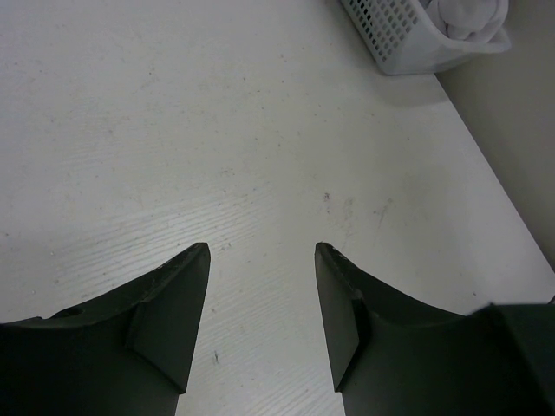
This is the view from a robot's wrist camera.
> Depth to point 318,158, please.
Depth: 0.385 m.
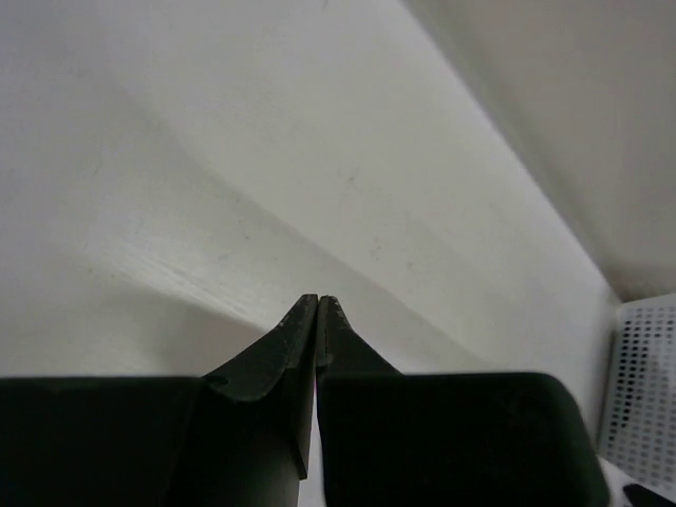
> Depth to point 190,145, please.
Depth: 0.235 m.
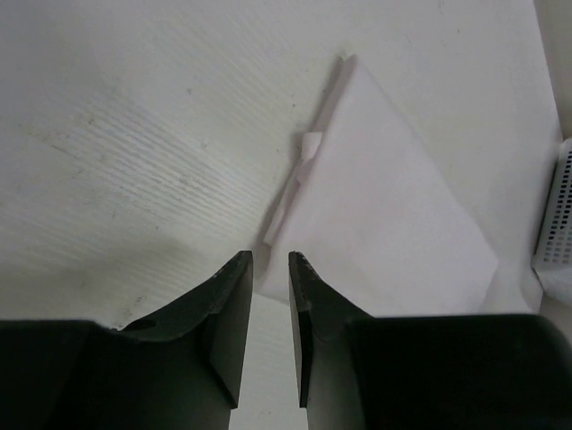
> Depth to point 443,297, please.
Depth: 0.386 m.
